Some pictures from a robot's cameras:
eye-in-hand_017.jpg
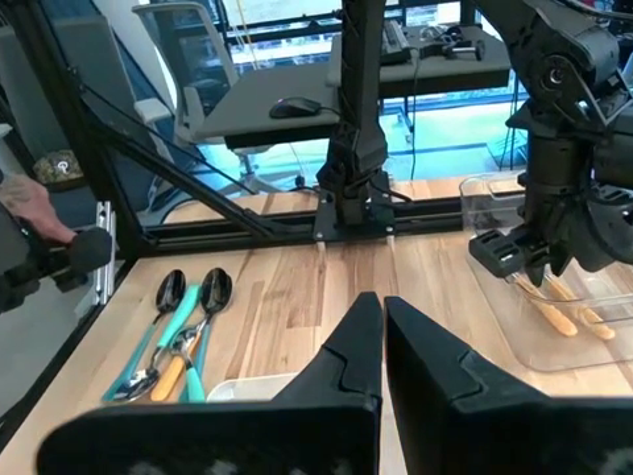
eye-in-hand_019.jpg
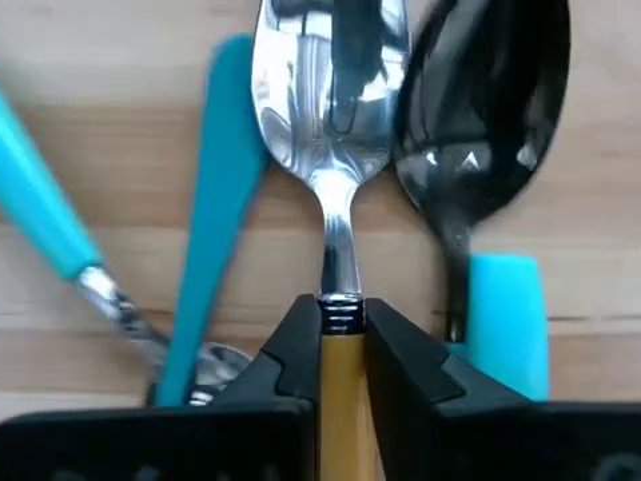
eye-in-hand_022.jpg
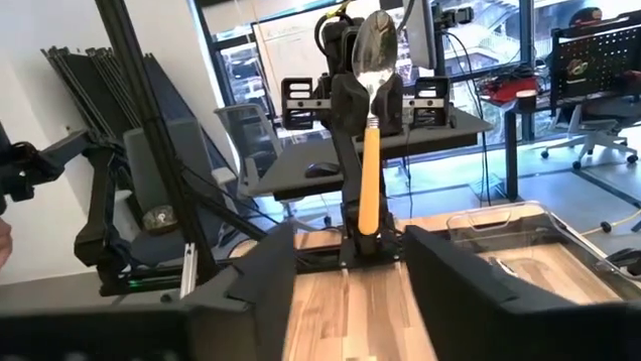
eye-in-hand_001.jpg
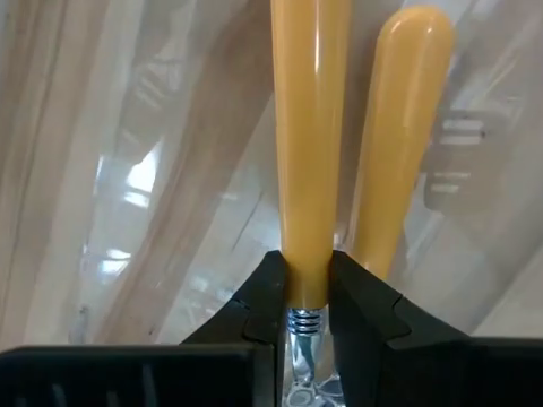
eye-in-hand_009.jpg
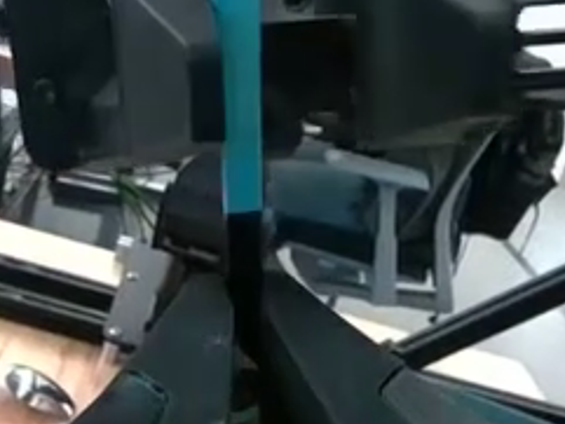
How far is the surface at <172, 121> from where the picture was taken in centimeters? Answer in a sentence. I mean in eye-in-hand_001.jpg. In camera coordinates, the surface at <172, 121> has a depth of 12 centimetres.
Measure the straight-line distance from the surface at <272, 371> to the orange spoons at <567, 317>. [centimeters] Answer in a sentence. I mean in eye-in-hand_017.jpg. A string stretched from the surface at <272, 371> to the orange spoons at <567, 317> would measure 33 centimetres.
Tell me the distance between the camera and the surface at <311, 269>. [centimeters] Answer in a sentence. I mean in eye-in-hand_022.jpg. The z-distance from the camera to the surface at <311, 269> is 69 centimetres.
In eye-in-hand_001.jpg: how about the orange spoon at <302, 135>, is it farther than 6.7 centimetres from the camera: Yes
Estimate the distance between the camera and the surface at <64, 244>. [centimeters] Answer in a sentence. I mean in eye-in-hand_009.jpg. Looking through the camera, the surface at <64, 244> is about 74 centimetres away.
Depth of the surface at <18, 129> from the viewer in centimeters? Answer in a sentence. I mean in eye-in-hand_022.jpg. The surface at <18, 129> sits 242 centimetres from the camera.
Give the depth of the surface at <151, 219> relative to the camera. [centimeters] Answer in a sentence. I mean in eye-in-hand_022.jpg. Seen from the camera, the surface at <151, 219> lies at a depth of 192 centimetres.
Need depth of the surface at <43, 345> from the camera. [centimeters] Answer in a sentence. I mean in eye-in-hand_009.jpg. The distance from the camera to the surface at <43, 345> comes out to 58 centimetres.
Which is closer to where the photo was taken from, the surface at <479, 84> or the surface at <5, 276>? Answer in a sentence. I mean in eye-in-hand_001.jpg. Comparing how far the surface at <479, 84> and the surface at <5, 276> are from the camera, the nearer is the surface at <479, 84>.
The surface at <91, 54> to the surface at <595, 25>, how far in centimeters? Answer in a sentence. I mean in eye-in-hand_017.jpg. The 3D distance between the surface at <91, 54> and the surface at <595, 25> comes to 189 centimetres.
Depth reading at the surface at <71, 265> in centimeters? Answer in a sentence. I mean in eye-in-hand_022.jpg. Relative to the camera, the surface at <71, 265> sits at a depth of 281 centimetres.
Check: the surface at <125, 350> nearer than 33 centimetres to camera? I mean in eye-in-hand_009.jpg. No
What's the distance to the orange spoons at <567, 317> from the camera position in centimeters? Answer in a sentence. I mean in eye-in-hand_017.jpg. The orange spoons at <567, 317> appear at a camera distance of 44 centimetres.
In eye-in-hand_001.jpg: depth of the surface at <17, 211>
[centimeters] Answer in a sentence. The camera is separated from the surface at <17, 211> by 14 centimetres.
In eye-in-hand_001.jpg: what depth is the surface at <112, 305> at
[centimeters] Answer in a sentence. The surface at <112, 305> appears at a camera distance of 15 centimetres.
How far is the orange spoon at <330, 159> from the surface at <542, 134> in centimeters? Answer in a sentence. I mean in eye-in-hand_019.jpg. Measured point to point, the orange spoon at <330, 159> and the surface at <542, 134> are 6 centimetres apart.
